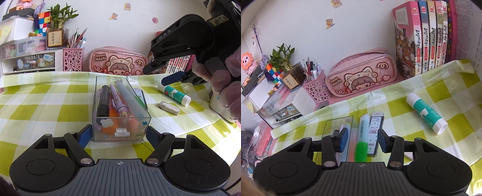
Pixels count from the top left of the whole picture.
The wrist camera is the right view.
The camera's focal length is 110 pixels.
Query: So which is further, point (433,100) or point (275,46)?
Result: Point (275,46)
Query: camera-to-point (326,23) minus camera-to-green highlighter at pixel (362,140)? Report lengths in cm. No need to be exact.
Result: 7cm
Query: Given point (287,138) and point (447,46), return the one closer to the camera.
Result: Point (447,46)
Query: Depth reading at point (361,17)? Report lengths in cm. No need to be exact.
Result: 28cm
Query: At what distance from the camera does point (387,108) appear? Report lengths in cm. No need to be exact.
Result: 28cm
